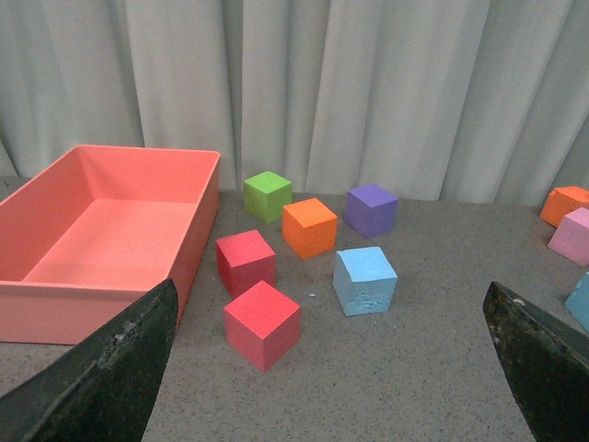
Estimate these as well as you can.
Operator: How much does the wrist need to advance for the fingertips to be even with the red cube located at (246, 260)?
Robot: Around 11.5in
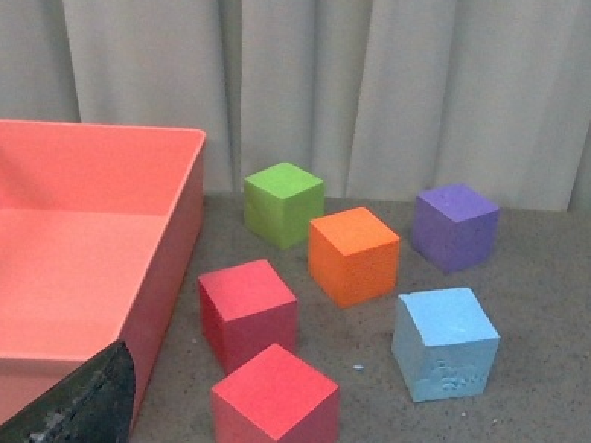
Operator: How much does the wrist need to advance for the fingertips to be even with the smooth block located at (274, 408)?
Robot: Around 7.8in
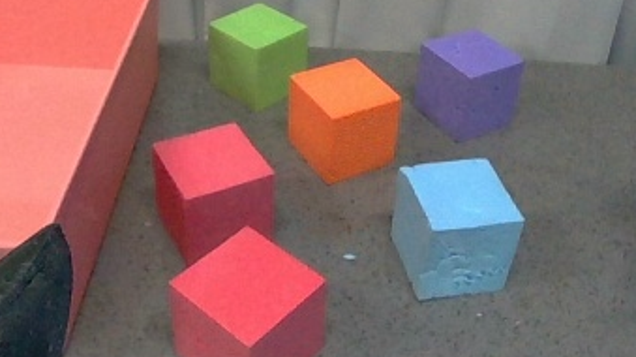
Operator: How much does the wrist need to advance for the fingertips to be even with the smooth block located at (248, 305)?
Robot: Around 7.9in
